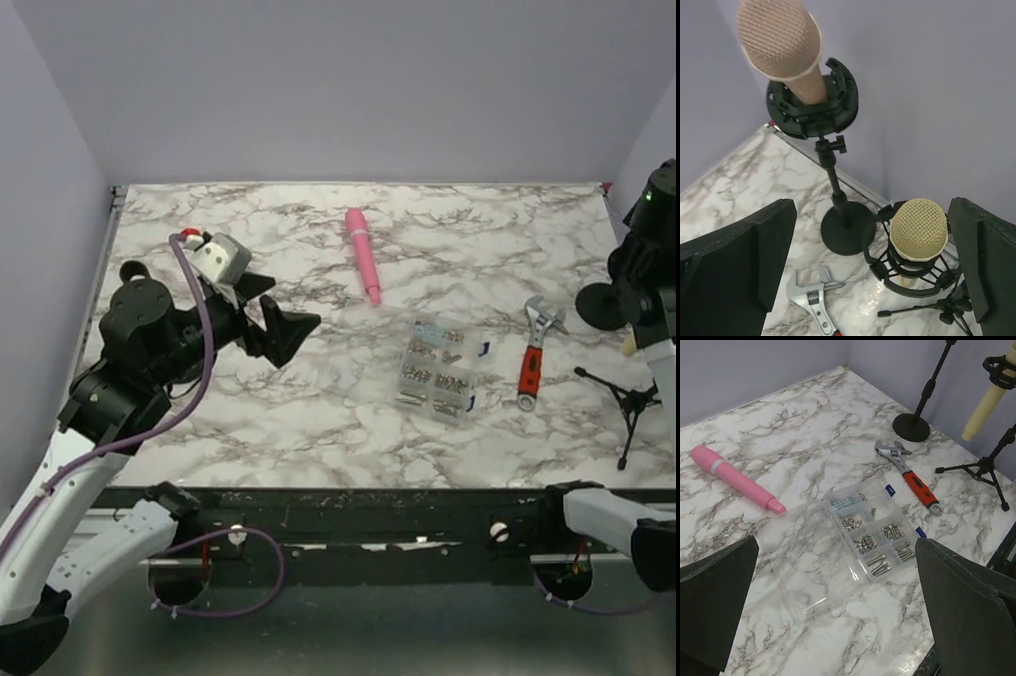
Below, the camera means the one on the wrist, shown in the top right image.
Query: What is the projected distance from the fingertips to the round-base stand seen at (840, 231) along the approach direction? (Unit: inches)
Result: 6.7
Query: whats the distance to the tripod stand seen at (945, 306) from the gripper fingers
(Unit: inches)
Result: 13.8
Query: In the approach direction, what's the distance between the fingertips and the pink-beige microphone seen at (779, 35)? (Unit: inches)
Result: 2.9
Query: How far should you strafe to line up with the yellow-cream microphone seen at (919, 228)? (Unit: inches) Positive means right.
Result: 1.3
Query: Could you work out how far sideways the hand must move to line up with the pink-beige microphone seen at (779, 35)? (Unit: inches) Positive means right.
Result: -2.0
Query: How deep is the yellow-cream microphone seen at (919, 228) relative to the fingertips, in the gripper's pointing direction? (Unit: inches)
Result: 0.8
